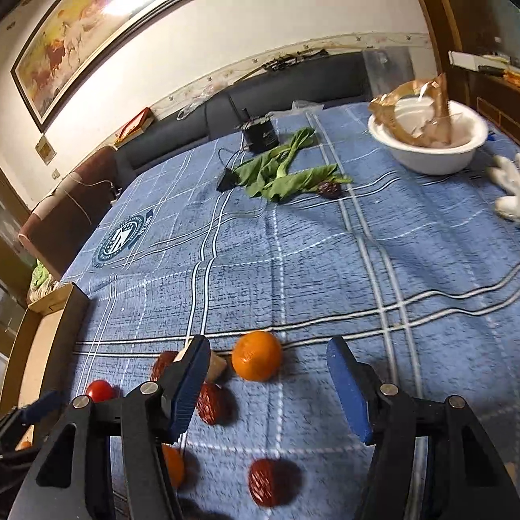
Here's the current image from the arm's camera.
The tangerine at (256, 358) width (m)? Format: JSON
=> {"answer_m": 0.032}
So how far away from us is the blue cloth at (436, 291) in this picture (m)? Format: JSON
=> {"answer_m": 0.138}
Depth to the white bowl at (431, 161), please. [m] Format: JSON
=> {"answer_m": 0.188}
